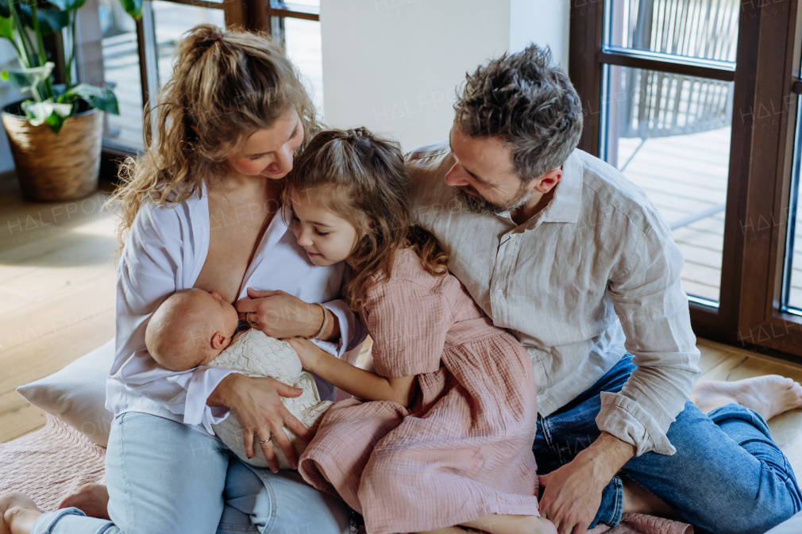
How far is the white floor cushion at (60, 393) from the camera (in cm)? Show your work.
Endpoints: (105, 343), (105, 446)
Physical size ≈ 22.7 cm
Apparent size = 446 − 343 = 103 px
Focal length ≈ 960 px
Depth = focal length × physical size ÷ apparent size = 960 × 22.7 ÷ 103 = 211.6 cm
